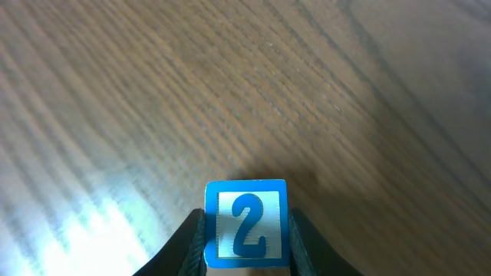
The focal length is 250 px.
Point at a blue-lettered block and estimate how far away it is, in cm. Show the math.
Position in the image: (246, 203)
Edges: (206, 224), (287, 223)
Span in the image = √((287 - 206)² + (224 - 223)²) = 81 px
Actual span ≈ 2.8 cm
Depth = focal length × actual span / span in the image = 250 × 2.8 / 81 = 8.6 cm
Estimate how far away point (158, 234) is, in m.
0.121
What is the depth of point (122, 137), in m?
0.131
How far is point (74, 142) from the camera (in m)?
0.130
